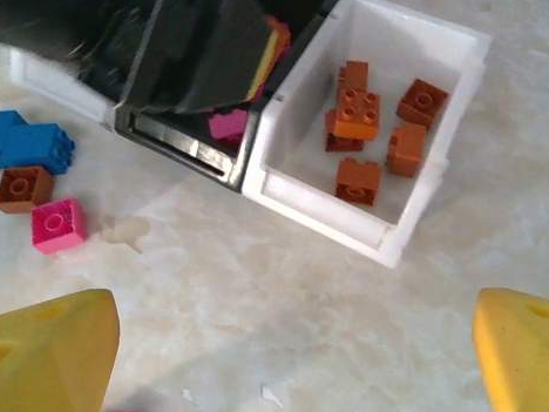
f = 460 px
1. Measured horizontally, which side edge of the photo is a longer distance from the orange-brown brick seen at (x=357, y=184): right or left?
left
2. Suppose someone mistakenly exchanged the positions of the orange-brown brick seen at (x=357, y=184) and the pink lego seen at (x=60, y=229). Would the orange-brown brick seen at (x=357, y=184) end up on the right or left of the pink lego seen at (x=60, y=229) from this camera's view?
left
